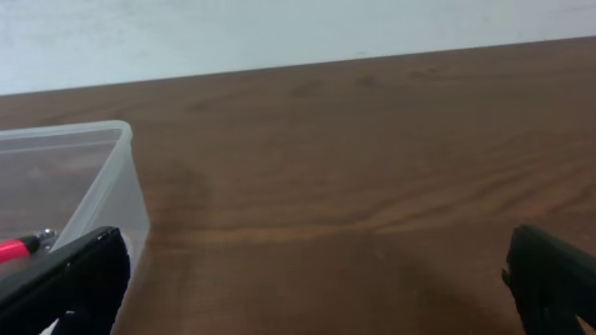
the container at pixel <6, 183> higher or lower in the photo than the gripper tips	higher
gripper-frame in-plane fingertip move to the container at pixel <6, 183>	left 0.246 meters and down 0.117 meters
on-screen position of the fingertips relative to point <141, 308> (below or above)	above
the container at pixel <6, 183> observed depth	0.324 meters
